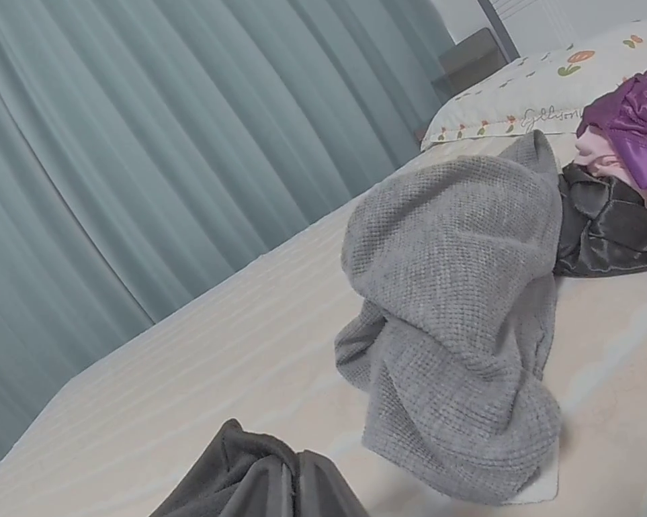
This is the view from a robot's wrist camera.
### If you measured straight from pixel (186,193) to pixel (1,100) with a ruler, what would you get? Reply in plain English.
The distance is about 0.98 m.

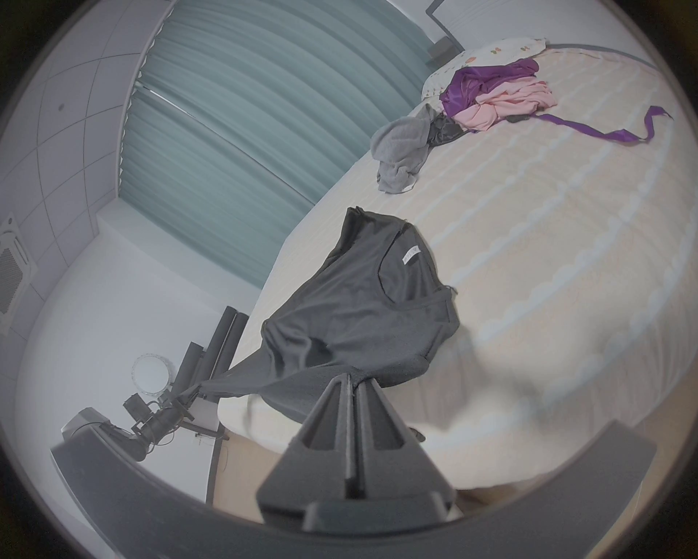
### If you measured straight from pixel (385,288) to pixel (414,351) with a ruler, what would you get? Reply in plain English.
The distance is about 0.12 m.

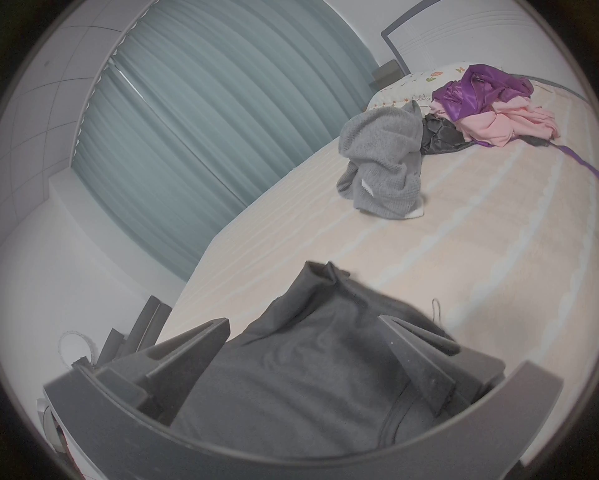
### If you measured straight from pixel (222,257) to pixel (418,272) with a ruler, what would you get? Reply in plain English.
The distance is about 0.69 m.

